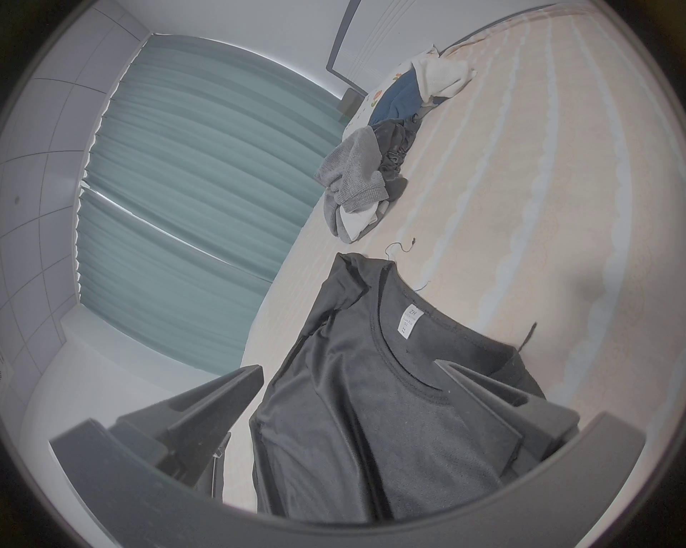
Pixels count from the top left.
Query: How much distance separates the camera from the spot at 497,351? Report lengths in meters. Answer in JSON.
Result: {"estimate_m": 0.095}
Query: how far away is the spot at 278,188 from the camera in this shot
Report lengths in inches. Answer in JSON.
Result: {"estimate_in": 54.0}
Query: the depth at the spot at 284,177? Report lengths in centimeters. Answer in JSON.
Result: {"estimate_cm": 135.0}
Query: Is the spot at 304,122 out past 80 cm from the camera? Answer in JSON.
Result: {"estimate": true}
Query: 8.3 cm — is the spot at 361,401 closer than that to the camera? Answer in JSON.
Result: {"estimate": false}
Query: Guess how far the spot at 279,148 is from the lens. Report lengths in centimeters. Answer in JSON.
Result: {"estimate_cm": 124.6}
